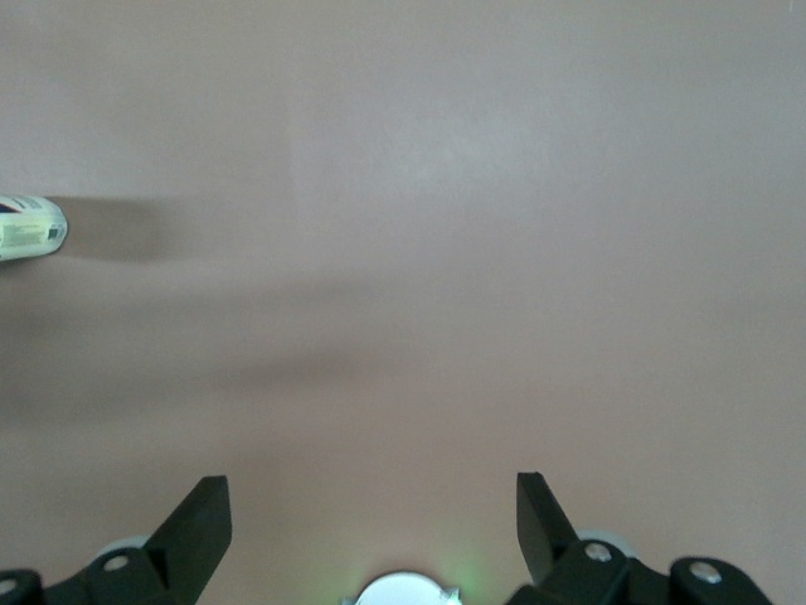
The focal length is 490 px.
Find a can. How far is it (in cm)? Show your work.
Location: (28, 226)
Opposite edges: (34, 197), (34, 257)
Size in pixels = 257 - 197 = 60 px
Real size ~ 7.1 cm
Distance = focal length * real size / size in pixels = 490 * 7.1 / 60 = 58.0 cm
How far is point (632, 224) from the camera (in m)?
0.65
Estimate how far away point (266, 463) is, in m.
0.70
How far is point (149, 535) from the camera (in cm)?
71.6
